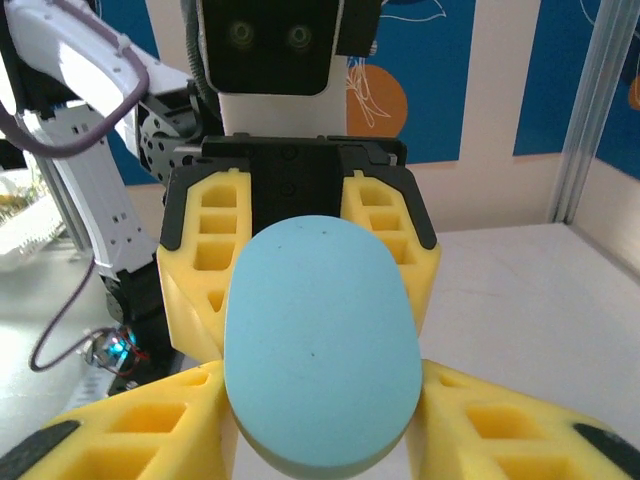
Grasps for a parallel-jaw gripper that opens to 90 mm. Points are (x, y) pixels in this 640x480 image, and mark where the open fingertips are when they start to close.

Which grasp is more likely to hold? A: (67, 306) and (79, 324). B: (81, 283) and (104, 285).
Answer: A

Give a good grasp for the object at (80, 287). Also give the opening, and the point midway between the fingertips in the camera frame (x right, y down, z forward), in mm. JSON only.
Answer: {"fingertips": [[37, 325], [87, 328]], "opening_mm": 69, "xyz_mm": [-310, 105, 472]}

